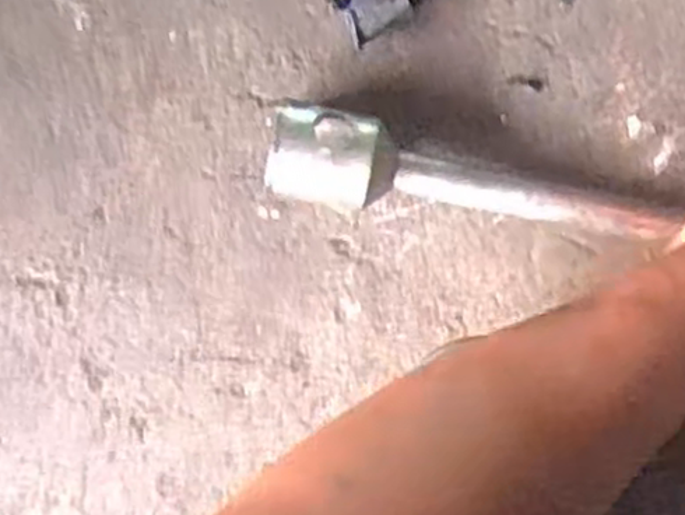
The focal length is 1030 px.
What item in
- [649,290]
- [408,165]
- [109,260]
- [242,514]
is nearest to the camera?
[242,514]

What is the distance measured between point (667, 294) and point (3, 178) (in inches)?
16.49

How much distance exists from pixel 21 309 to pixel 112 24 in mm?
185

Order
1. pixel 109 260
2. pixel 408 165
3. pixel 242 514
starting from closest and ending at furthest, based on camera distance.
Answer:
pixel 242 514
pixel 408 165
pixel 109 260

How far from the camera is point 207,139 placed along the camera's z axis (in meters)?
0.615

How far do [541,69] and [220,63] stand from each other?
191 millimetres

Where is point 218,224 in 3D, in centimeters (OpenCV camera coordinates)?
(-7.5, -2.0, 62.3)

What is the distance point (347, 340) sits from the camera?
62.5 cm

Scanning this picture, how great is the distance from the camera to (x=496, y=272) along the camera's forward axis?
61.5cm

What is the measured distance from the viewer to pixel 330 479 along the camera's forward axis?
1.079 ft

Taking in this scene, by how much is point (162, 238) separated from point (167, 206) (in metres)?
0.020

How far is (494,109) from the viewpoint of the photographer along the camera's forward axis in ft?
1.966

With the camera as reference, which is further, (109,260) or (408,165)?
(109,260)

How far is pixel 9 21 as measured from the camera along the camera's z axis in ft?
2.016

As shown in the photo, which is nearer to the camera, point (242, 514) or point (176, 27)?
point (242, 514)

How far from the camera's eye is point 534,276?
614mm

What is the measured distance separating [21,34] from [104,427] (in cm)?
24.5

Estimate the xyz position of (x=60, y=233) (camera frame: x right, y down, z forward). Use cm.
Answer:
(-17.2, -1.5, 62.9)

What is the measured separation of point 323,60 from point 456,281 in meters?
0.154

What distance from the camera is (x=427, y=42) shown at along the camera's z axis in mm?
601

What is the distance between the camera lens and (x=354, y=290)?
0.620m

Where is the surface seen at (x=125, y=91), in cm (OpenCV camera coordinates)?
(-13.1, -10.0, 61.4)
